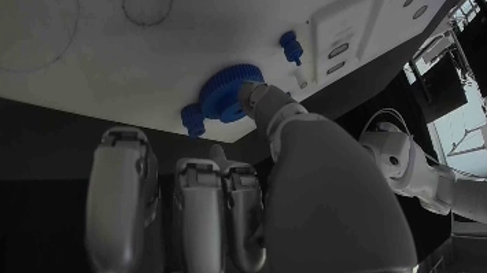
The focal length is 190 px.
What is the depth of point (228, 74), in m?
0.139
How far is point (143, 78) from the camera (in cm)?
10.3
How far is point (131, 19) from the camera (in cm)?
6.7
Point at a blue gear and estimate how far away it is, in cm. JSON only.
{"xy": [217, 100], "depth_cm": 14.9}
